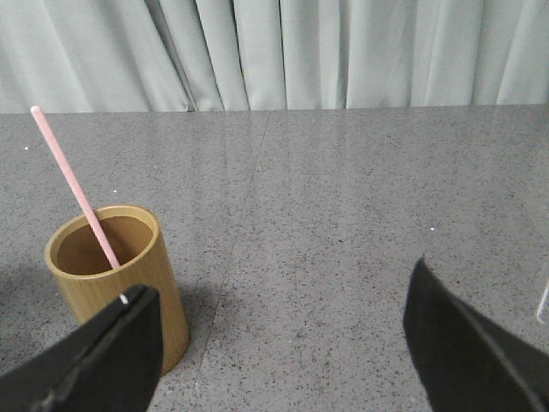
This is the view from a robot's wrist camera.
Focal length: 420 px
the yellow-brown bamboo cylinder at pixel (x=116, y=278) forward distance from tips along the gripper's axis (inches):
5.9
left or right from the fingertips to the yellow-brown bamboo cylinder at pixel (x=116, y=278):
left
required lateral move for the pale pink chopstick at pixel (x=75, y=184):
left
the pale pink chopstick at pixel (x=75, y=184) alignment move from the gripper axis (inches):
left 6.1 and down 1.4
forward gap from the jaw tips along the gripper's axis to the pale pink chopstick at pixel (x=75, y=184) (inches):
8.3
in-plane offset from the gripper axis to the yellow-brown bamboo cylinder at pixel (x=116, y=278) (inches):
left 4.3 and down 3.2
